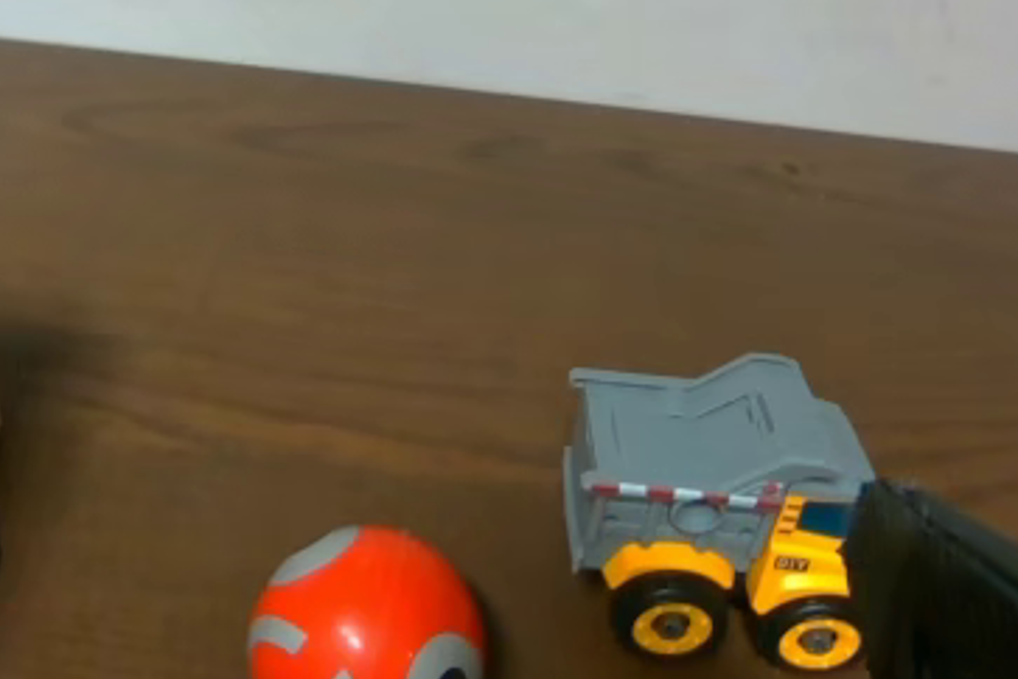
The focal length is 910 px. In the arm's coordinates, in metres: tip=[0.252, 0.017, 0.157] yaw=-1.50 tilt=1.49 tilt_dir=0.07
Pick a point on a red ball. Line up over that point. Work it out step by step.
Red ball: pixel (368, 627)
Spot straight below the gripper: below the image
Error right in the image ≈ -0.008 m
Error up in the image ≈ 0.070 m
Image right, in the arm's axes = (cos(yaw), sin(yaw)) = (cos(-1.50), sin(-1.50)) = (0.071, -0.997)
Image up, in the arm's axes = (-sin(yaw), cos(yaw)) = (0.997, 0.071)
Move = error right × image right + error up × image up = -0.008 × (0.071, -0.997) + 0.070 × (0.997, 0.071) = (0.069, 0.013) m
Target = tip + move = (0.252, 0.017) + (0.069, 0.013) = (0.321, 0.030) m
Length of the move = √(0.069² + 0.013²) = 0.070 m
Lined up before the move (within 0.02 m)? 0.070 ≥ 0.02, so no
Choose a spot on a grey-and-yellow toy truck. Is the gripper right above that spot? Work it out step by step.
Grey-and-yellow toy truck: pixel (716, 464)
Spot straight below the gripper: below the image
Error right in the image ≈ 0.085 m
Error up in the image ≈ 0.117 m
Image right, in the arm's axes = (cos(yaw), sin(yaw)) = (cos(-1.50), sin(-1.50)) = (0.071, -0.997)
Image up, in the arm's axes = (-sin(yaw), cos(yaw)) = (0.997, 0.071)
Move = error right × image right + error up × image up = 0.085 × (0.071, -0.997) + 0.117 × (0.997, 0.071) = (0.123, -0.076) m
Target = tip + move = (0.252, 0.017) + (0.123, -0.076) = (0.375, -0.059) m
Length of the move = √(0.123² + (-0.076)²) = 0.145 m
Lined up (within 0.02 m)? 0.145 ≥ 0.02, so no
